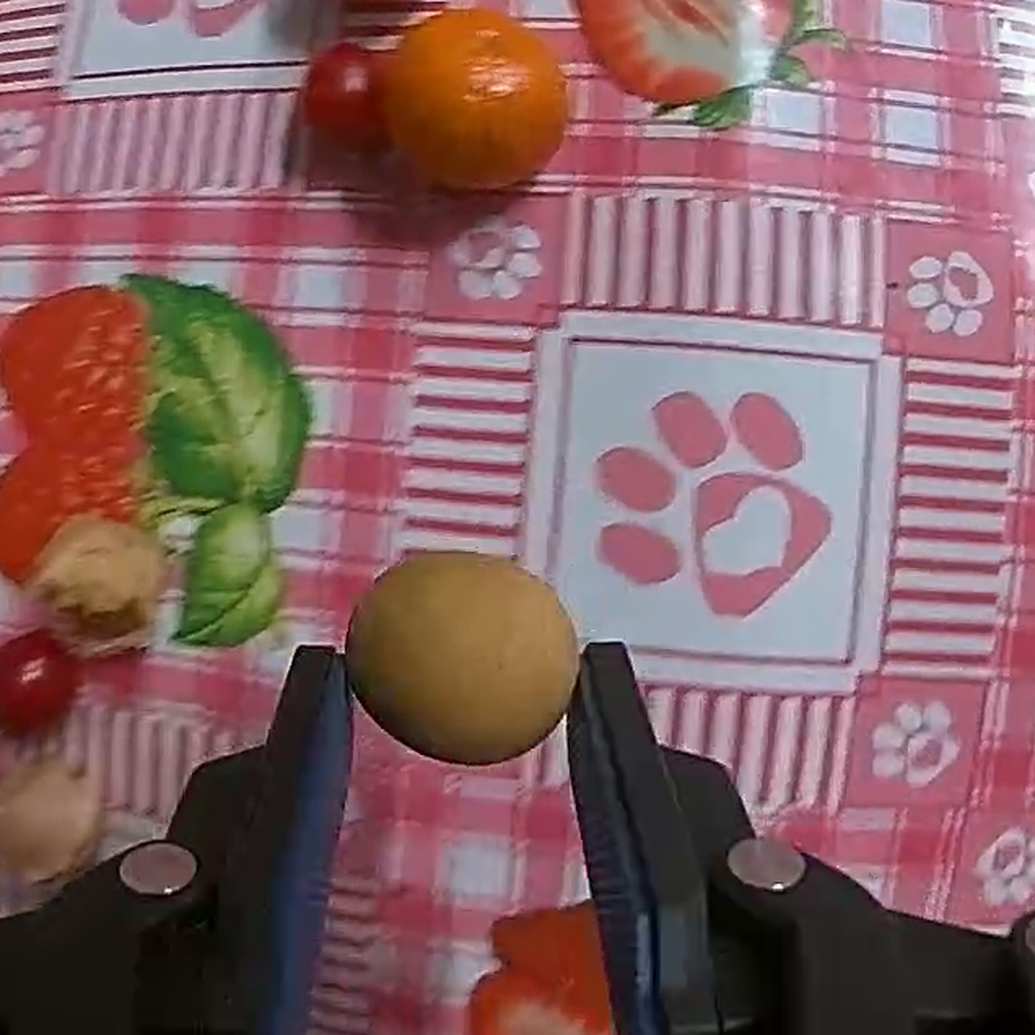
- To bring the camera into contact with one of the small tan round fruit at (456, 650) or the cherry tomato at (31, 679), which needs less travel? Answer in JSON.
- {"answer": "the small tan round fruit"}
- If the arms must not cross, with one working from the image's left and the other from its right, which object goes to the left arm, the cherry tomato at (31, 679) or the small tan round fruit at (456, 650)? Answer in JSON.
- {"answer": "the cherry tomato"}
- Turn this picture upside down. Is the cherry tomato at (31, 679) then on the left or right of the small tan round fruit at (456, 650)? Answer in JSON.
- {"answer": "right"}
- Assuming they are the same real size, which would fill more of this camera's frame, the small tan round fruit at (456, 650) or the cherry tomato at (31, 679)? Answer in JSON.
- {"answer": "the small tan round fruit"}
